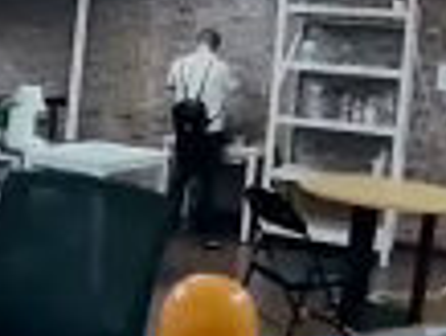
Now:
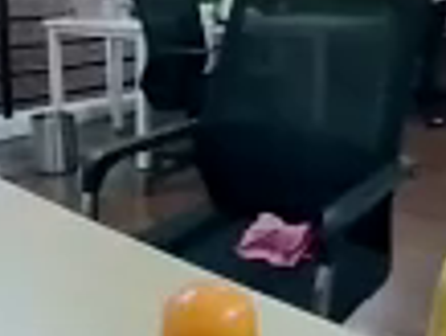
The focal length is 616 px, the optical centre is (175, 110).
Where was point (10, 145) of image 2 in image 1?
out of view
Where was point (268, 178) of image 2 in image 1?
out of view
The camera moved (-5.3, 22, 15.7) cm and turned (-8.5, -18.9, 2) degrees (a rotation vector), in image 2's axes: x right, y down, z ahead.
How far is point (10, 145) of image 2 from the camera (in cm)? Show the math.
In image 1: out of view, so can't triangulate
Estimated depth ≈ 363.0 cm
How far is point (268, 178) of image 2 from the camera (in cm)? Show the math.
In image 1: out of view, so can't triangulate
Estimated depth ≈ 131.9 cm
